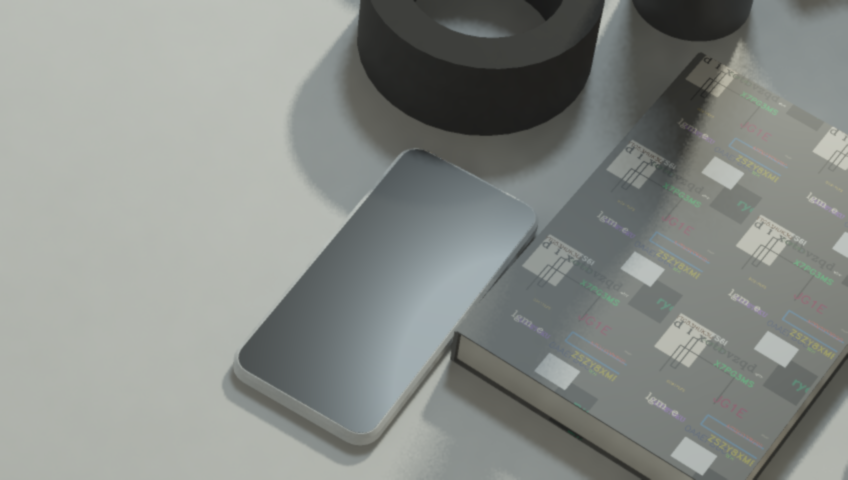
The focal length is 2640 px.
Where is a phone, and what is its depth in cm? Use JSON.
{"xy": [385, 296], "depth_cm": 115.1}
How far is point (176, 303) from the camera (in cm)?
115.0
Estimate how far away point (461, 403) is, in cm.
113.1
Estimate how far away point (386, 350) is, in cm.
113.4
